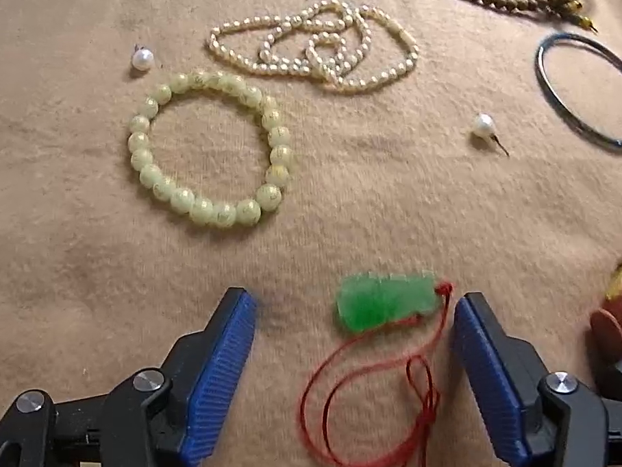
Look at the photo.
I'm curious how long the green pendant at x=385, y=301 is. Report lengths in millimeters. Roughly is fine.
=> 32
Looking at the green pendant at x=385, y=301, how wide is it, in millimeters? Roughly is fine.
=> 16
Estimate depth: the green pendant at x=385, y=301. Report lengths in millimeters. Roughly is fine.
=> 124
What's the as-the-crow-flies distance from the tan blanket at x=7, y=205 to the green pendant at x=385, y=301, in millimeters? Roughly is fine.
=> 142
